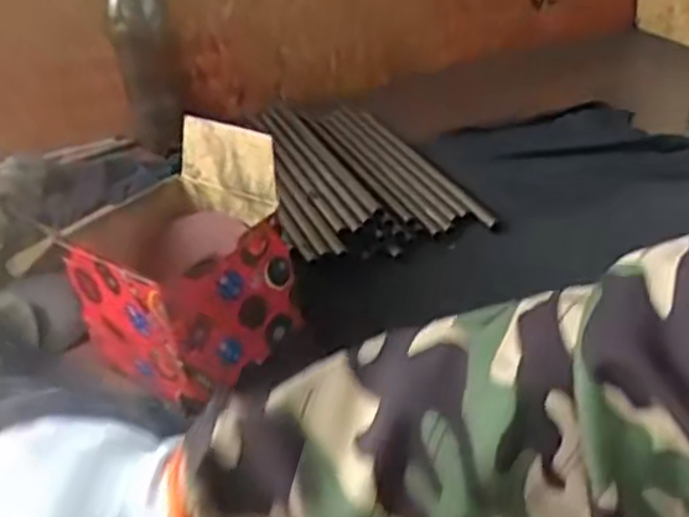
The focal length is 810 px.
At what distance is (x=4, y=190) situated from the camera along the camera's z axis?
89.3 cm

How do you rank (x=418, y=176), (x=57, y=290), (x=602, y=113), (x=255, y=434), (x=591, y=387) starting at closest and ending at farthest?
(x=591, y=387) → (x=255, y=434) → (x=57, y=290) → (x=418, y=176) → (x=602, y=113)

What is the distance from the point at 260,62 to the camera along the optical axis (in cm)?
112.0

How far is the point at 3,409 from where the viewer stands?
0.546m

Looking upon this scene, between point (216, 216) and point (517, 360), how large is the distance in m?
0.411

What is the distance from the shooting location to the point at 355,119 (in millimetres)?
997

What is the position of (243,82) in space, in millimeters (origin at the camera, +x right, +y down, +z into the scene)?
(-136, -238, 1084)

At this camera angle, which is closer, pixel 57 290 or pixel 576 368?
pixel 576 368

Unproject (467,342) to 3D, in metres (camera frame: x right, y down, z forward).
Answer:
(0.055, 0.037, 0.358)

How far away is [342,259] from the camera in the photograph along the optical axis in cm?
73.8

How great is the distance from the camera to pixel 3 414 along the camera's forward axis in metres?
0.545

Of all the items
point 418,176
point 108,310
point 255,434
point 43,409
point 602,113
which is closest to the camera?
point 255,434

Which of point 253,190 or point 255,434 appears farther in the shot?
point 253,190

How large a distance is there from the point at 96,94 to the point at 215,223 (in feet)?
1.364

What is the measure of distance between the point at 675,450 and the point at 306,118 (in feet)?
2.451

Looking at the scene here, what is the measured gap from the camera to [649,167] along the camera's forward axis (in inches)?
34.14

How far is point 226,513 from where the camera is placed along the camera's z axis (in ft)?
1.161

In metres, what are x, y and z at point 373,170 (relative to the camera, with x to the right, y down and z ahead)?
(0.032, -0.097, 0.885)

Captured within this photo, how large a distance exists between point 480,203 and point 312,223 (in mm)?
180

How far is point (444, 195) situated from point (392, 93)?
0.311m

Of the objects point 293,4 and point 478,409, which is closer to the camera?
point 478,409

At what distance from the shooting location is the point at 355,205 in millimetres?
802

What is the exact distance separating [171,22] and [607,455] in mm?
866
